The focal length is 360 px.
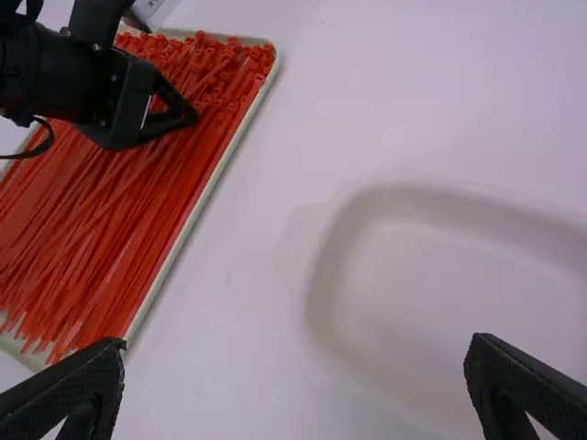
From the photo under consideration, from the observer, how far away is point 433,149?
0.963ft

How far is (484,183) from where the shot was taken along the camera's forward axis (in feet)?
0.891

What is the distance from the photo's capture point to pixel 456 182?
27.8cm

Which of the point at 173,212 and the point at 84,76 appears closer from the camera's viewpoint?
the point at 84,76

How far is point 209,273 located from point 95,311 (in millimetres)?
101

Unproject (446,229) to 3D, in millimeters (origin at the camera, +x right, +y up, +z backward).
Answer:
(110, -4, -259)

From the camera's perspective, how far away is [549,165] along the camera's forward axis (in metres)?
0.265

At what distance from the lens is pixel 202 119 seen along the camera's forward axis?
34.6cm

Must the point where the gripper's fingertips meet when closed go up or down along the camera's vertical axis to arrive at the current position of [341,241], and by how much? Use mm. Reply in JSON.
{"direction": "up", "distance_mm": 22}

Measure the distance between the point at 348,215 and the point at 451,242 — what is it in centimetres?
7.7

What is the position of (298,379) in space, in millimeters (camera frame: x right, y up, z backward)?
(3, -108, -250)

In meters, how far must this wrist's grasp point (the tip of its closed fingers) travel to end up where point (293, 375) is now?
0.172

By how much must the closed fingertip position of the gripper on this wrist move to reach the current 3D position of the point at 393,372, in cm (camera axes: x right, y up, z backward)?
(6.4, -6.2, -13.9)

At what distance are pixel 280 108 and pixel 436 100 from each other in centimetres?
14.3

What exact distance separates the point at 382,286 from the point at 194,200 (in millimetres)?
175

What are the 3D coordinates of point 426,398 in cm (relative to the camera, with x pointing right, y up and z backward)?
(8.3, -10.9, -22.3)

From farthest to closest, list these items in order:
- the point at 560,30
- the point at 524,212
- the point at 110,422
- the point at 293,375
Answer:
the point at 560,30 > the point at 293,375 > the point at 524,212 > the point at 110,422

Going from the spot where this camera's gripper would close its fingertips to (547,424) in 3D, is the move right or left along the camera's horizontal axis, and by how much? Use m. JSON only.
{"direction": "right", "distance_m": 0.046}

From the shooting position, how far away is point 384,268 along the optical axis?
0.263m

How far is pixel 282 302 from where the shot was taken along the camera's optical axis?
27.5 cm

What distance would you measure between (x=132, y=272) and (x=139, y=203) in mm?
66

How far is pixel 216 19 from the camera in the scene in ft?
1.418

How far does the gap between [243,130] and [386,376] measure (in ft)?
0.801

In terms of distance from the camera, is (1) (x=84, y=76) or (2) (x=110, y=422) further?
(1) (x=84, y=76)

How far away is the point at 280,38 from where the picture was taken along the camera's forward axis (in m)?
0.392

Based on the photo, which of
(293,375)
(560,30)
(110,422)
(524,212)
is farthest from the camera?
(560,30)
